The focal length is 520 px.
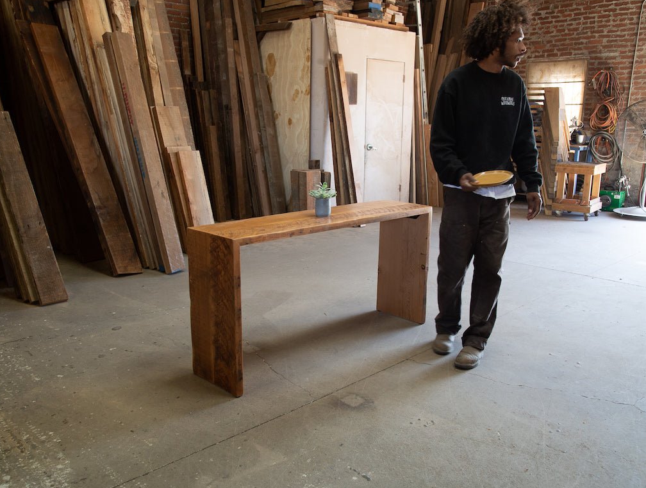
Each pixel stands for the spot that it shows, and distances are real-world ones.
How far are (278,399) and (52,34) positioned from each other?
12.6ft

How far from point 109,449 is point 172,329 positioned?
1.24 metres

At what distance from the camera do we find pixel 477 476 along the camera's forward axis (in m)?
1.92

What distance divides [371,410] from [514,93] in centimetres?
172

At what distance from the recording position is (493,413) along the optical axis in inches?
92.3

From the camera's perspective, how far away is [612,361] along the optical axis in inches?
114

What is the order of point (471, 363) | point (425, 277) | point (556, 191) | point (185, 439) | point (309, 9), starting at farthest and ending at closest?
1. point (556, 191)
2. point (309, 9)
3. point (425, 277)
4. point (471, 363)
5. point (185, 439)

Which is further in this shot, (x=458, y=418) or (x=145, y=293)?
(x=145, y=293)

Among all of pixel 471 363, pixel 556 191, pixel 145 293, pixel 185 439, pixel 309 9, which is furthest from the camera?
pixel 556 191

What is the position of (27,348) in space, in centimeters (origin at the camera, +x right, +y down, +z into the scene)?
(-166, 59, 293)

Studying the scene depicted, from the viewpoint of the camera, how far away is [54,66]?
436cm

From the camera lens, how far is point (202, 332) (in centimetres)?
256

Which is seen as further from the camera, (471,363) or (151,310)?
(151,310)

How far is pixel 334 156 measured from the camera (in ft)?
20.5

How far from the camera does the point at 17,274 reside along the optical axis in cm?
368

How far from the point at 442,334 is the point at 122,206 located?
3137mm

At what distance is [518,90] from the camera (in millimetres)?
2674

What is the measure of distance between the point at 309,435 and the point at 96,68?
3.67 meters

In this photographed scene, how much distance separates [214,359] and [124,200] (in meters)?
2.59

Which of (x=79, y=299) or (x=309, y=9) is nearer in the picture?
(x=79, y=299)

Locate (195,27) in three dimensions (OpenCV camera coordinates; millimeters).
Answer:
(-1611, -2735, 6589)

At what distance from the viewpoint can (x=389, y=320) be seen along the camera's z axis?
344 centimetres

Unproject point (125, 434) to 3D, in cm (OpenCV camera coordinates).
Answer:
(-82, 79, 215)
